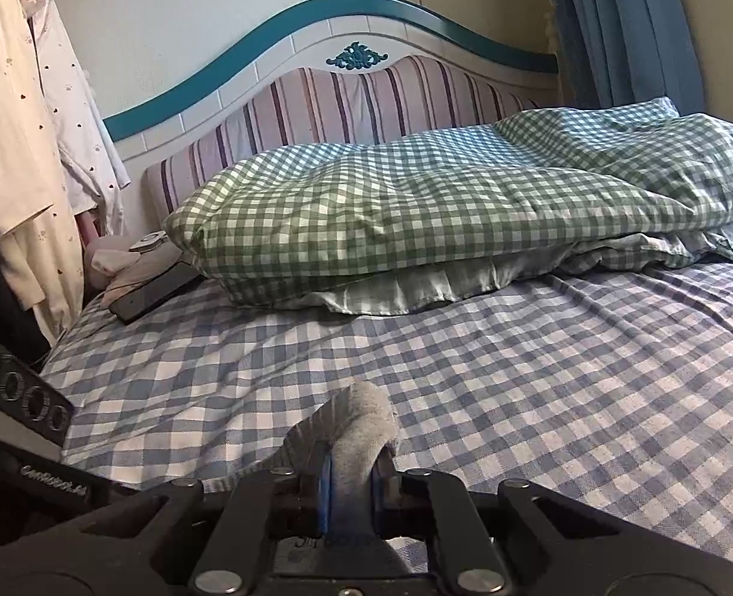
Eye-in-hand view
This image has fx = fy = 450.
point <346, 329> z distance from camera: 0.475 meters
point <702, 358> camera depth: 0.324 meters
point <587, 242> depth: 0.504 meters
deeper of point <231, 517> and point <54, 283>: Point <54, 283>
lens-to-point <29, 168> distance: 0.555 meters
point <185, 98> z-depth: 1.023 meters
